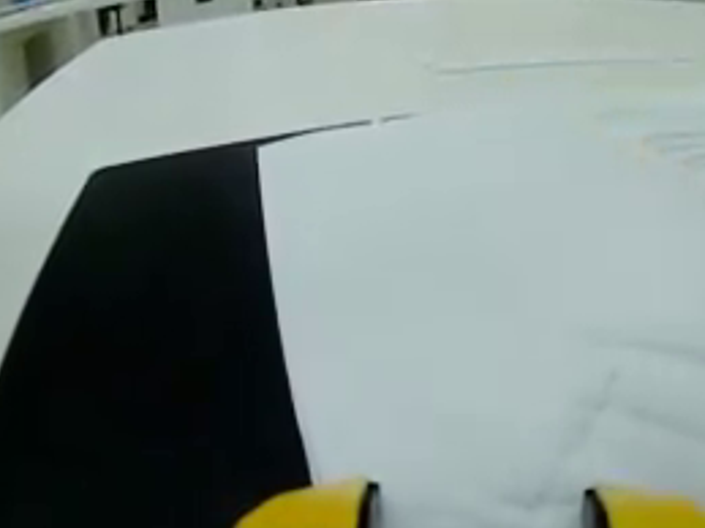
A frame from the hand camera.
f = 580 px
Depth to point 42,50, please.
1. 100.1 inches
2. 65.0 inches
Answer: 1
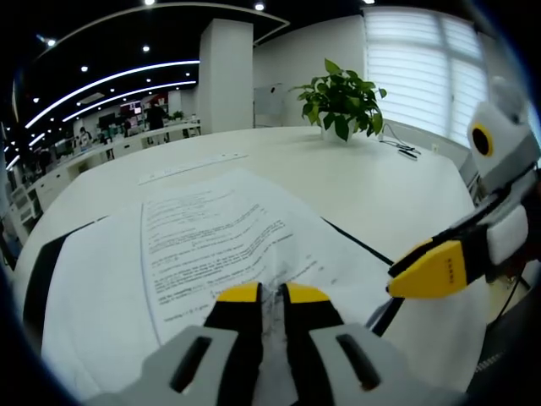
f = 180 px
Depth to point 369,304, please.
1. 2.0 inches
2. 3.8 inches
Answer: 2
